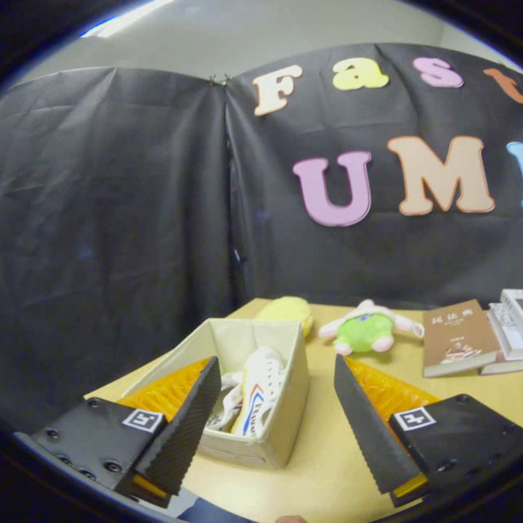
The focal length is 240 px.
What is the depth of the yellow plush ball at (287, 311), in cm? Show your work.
Actual span: about 12.8 cm
Edges: (268, 304), (312, 321)
Span in pixels = sqrt((312 - 268)^2 + (321 - 304)^2) = 47 px
Distance = focal length * actual span / span in pixels = 240 * 12.8 / 47 = 65.4 cm
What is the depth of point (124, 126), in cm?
61.3
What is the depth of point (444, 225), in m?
0.701
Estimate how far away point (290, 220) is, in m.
1.011
